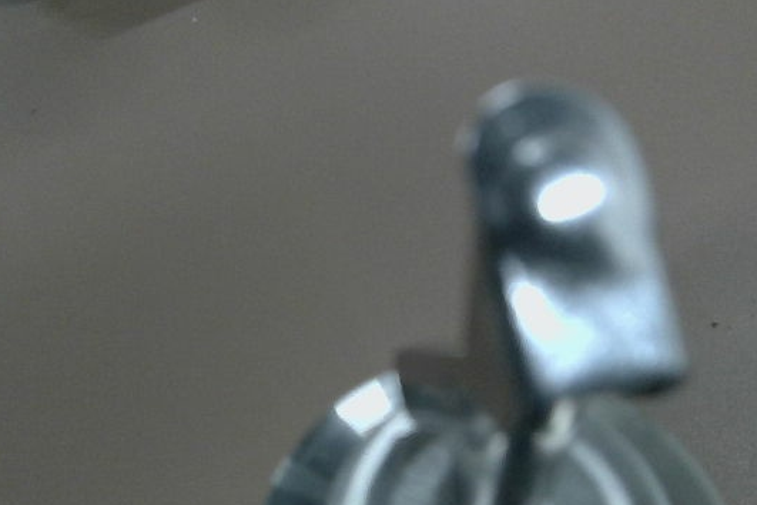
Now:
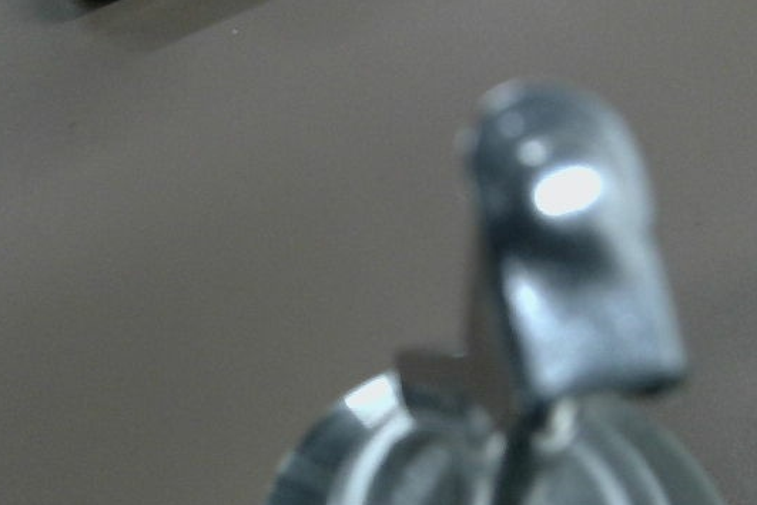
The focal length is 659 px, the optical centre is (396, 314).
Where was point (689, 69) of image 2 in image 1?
[635, 70]
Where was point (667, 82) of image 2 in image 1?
[614, 83]
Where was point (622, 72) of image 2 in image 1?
[571, 71]
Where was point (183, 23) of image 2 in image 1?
[142, 9]
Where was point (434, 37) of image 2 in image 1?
[391, 31]
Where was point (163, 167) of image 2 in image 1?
[123, 158]
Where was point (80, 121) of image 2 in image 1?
[40, 109]
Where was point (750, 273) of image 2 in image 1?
[681, 273]
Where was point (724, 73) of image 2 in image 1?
[669, 75]
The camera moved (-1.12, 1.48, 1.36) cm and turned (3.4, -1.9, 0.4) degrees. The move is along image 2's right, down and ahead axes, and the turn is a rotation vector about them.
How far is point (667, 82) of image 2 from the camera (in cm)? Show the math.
In image 1: (614, 83)
Lens distortion: small
With the camera's turn undone = (614, 83) rotated by (-3.4, 1.9, -0.4) degrees = (633, 122)
Parallax in y = 122 − 82 = 40 px
Pixels from centre = 122 − 314 = -192 px
Depth = (focal length × move down − pixels from centre × move ahead) ÷ parallax = (659 × 1.48 − (-192) × 1.36) ÷ 40 = (975.32 − (-261.12)) ÷ 40 = 1236.44 ÷ 40 = 30.9 cm
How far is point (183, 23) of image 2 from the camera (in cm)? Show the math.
In image 1: (142, 9)
Lens distortion: small
With the camera's turn undone = (142, 9) rotated by (-3.4, 1.9, -0.4) degrees = (171, 60)
Parallax in y = 60 − 23 = 37 px
Pixels from centre = 60 − 314 = -254 px
Depth = (focal length × move down − pixels from centre × move ahead) ÷ parallax = (659 × 1.48 − (-254) × 1.36) ÷ 37 = (975.32 − (-345.44)) ÷ 37 = 1320.76 ÷ 37 = 35.7 cm
